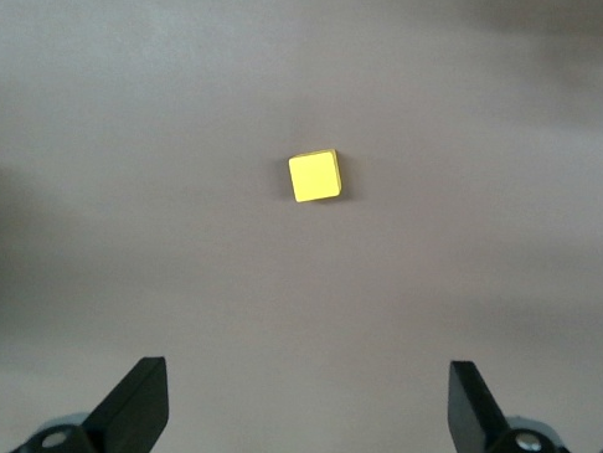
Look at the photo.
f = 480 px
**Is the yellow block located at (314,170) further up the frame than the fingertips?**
Yes

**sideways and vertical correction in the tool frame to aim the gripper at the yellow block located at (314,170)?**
1.8cm left; 4.7cm up

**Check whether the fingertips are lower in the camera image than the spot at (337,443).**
No

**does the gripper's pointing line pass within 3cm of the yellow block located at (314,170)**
No

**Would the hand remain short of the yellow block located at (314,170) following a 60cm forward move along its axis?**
No

